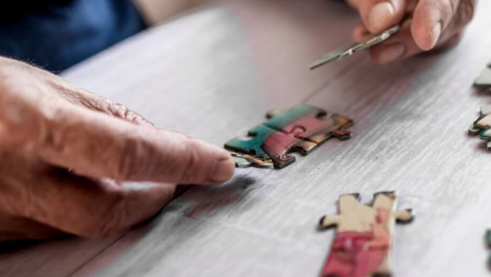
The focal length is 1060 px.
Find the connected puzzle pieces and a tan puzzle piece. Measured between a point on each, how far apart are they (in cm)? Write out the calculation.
Connected puzzle pieces: pixel (357, 261), depth ≈ 37.3 cm
Tan puzzle piece: pixel (369, 220), depth ≈ 39.1 cm
Difference in the image plane ≈ 1.3 cm
Depth difference = 39.1 − 37.3 = 1.8 cm
Total distance = √(difference in the image plane² + depth difference²) = √(1.3² + 1.8²) = 2.2 cm
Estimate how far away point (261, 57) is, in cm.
54.7
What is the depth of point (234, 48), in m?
0.564
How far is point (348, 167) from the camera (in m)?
0.430
